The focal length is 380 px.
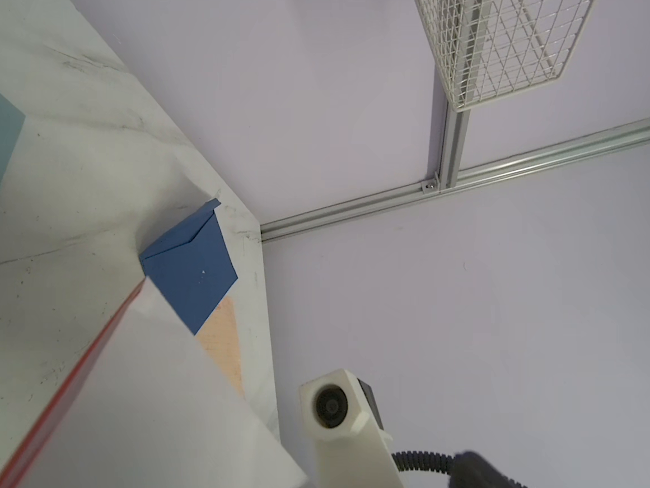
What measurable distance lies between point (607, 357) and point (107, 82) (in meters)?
0.806

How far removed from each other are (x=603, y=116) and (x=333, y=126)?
484 millimetres

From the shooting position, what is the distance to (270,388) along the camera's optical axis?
65.7 cm

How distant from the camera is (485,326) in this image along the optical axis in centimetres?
70.9

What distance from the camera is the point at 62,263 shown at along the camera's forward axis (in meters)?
0.265

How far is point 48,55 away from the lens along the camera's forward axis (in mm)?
299

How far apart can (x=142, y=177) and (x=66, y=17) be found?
0.488 ft

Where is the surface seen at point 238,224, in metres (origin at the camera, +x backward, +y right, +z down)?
(-0.661, -0.157, -0.031)

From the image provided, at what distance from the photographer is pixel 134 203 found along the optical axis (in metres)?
0.373

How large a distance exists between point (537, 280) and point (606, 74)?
31.6 centimetres

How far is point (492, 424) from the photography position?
653 millimetres

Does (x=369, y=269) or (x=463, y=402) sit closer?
(x=463, y=402)

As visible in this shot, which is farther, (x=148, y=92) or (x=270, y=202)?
(x=270, y=202)

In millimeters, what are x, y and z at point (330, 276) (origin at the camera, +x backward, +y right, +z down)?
(-797, 6, 65)

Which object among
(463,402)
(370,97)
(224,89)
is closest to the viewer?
(224,89)

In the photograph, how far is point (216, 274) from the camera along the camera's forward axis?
52.4cm

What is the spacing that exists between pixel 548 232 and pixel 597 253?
0.264 feet

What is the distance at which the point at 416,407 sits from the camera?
68.2cm

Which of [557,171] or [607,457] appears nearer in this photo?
[607,457]

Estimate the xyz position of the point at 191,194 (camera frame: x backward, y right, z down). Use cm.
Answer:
(-50.5, -18.6, -6.3)

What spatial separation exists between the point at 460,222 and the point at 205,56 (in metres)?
0.556

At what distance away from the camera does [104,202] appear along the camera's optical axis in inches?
12.86

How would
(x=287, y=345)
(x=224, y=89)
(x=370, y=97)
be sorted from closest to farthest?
(x=224, y=89) < (x=370, y=97) < (x=287, y=345)
